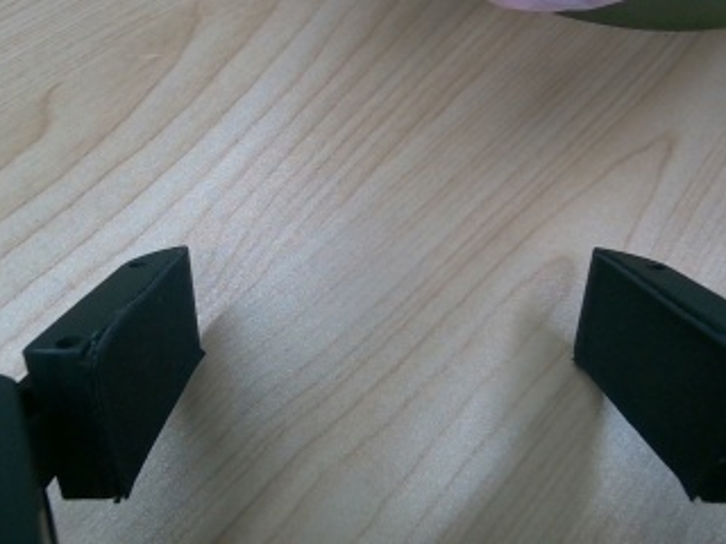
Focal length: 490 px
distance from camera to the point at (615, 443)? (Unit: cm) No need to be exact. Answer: About 10 centimeters.
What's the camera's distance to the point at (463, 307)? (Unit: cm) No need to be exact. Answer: About 11 centimeters.
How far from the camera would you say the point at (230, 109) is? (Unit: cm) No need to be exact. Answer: About 13 centimeters.
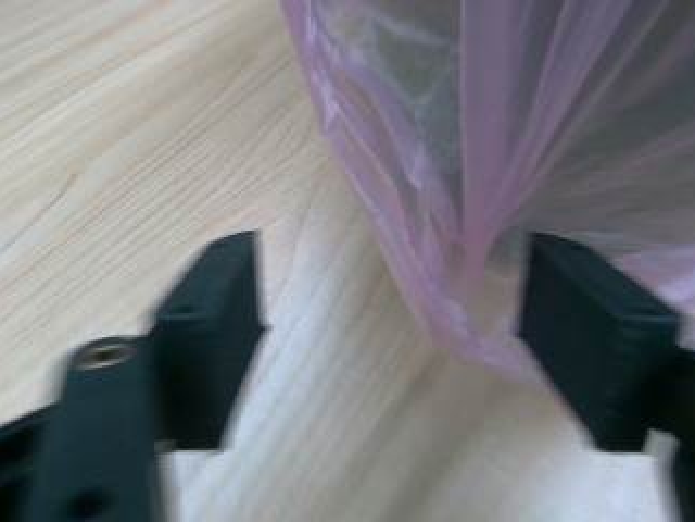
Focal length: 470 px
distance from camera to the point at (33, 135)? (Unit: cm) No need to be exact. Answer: About 23 centimeters.
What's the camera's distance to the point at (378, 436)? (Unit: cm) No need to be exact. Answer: About 14 centimeters.
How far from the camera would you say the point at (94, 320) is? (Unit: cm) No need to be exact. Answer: About 17 centimeters.
